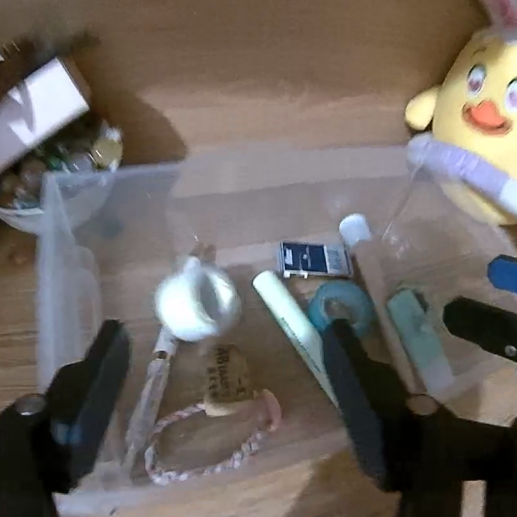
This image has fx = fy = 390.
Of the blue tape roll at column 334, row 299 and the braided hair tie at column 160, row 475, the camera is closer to the braided hair tie.
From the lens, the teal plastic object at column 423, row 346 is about 0.20 meters away.
